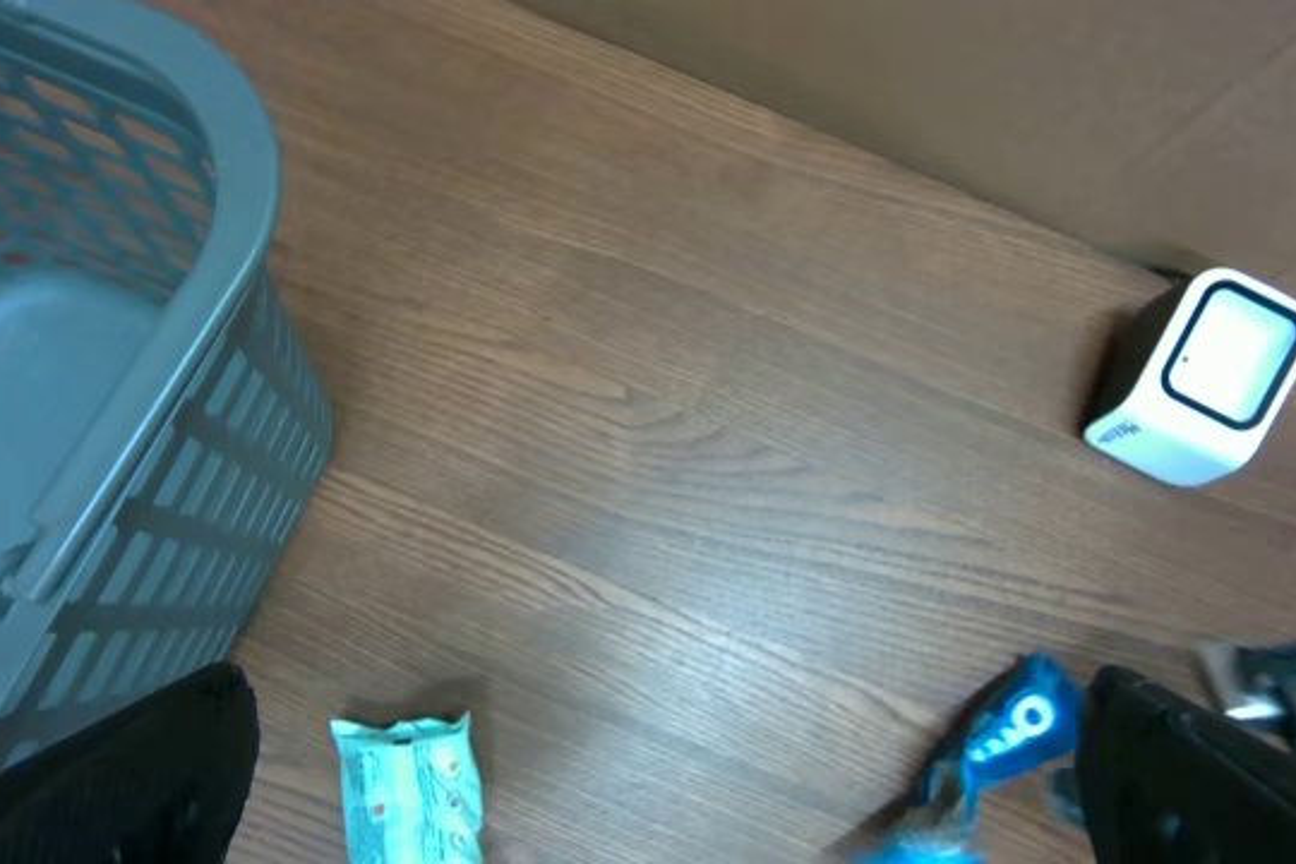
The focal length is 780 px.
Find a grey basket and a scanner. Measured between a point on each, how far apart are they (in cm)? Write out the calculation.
Grey basket: at (80, 361), depth ≈ 47.2 cm
Scanner: at (1206, 380), depth ≈ 50.1 cm
Gap in the image plane ≈ 70.9 cm
Depth gap = 50.1 − 47.2 = 2.9 cm
Total distance = √(gap in the image plane² + depth gap²) = √(70.9² + 2.9²) = 71.0 cm
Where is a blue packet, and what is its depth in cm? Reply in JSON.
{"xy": [1002, 730], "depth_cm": 46.1}
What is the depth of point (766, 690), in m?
0.48
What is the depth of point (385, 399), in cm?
49.8
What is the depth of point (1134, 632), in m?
0.52
